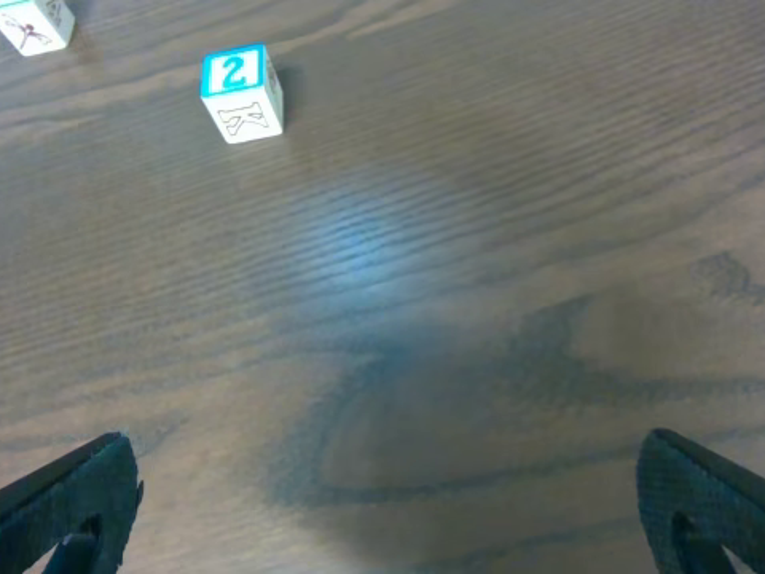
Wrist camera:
Question: What's the along-axis gap between the gripper tips and the white block at 35,23? Report lengths in inches. No need to be exact.
Answer: 10 inches

Question: Gripper-to-white block at 35,23 alignment offset, please. Report lengths in inches. No need to be exact.
Answer: left: 8 inches, then up: 3 inches

